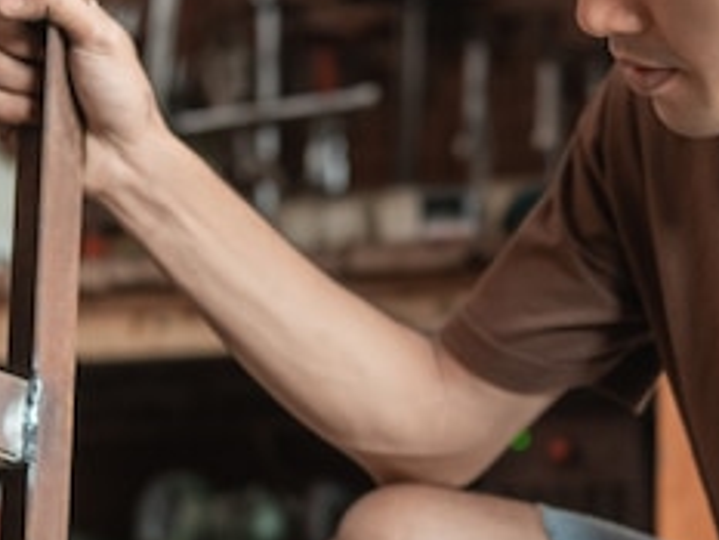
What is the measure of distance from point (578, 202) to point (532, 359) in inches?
5.2

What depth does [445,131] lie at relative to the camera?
4150mm

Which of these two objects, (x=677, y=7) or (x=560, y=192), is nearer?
(x=677, y=7)

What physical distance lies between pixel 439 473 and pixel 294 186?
2217 mm

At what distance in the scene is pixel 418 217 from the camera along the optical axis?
3.52 m

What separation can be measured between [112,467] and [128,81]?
2.77 m

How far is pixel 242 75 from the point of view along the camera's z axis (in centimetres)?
408

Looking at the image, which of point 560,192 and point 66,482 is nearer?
point 66,482

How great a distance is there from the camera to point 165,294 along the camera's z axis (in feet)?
11.1

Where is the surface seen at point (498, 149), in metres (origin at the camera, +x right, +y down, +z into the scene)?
(0.24, -0.21, 4.08)

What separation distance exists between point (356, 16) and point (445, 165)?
1.04 feet

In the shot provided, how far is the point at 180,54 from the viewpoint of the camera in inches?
171

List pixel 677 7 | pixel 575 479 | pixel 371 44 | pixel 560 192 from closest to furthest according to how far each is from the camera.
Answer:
pixel 677 7, pixel 560 192, pixel 575 479, pixel 371 44

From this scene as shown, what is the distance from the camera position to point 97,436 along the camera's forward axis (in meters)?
4.28

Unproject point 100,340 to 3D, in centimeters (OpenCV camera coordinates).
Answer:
(-37, 10, 342)

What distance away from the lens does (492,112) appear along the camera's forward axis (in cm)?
410

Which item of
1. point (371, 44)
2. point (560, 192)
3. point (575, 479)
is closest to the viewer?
point (560, 192)

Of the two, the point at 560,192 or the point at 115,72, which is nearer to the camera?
the point at 115,72

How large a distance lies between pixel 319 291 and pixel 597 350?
0.25 m

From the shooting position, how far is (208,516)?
12.3 feet

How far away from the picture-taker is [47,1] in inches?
61.4

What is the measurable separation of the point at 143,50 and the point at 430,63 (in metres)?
0.52

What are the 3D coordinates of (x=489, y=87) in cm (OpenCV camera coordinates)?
(22, -31, 411)
